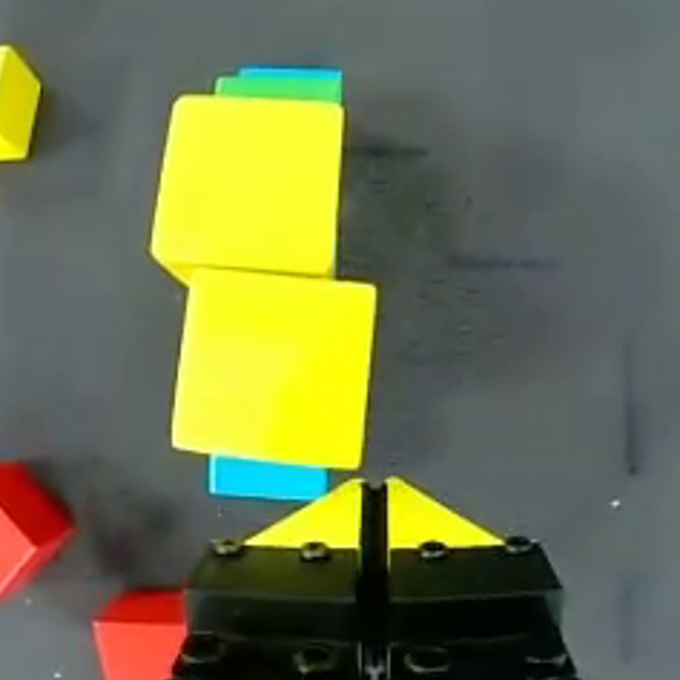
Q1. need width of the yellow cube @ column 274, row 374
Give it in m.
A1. 0.030 metres

